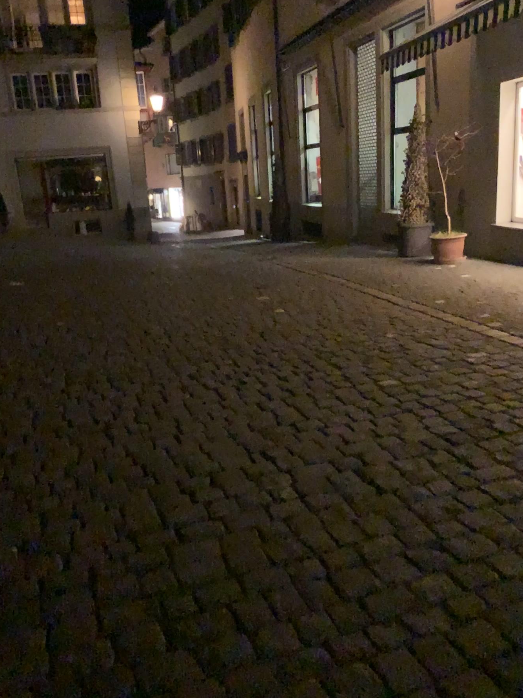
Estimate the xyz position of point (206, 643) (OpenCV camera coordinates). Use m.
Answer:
(-0.16, 0.85, 1.82)

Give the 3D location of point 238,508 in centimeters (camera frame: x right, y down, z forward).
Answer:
(-9, 65, 258)

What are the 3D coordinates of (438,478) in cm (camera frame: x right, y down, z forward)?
(77, 56, 272)

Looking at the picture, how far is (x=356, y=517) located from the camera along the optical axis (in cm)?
246

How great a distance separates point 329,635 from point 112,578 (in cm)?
78

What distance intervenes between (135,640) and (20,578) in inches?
22.2

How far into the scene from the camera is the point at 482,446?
9.86 feet

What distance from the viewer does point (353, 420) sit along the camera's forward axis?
11.2ft

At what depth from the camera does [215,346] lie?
16.2 feet

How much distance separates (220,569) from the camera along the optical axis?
7.10 feet

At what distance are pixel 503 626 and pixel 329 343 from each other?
3.20 meters

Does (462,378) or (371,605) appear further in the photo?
(462,378)

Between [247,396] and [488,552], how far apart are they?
6.30 ft

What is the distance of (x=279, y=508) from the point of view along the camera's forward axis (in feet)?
8.38

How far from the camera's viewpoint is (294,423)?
341 centimetres

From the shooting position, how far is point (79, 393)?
4.03m

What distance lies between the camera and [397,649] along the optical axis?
5.75 ft

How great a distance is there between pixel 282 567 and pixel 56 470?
4.43ft

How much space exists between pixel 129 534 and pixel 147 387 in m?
1.75
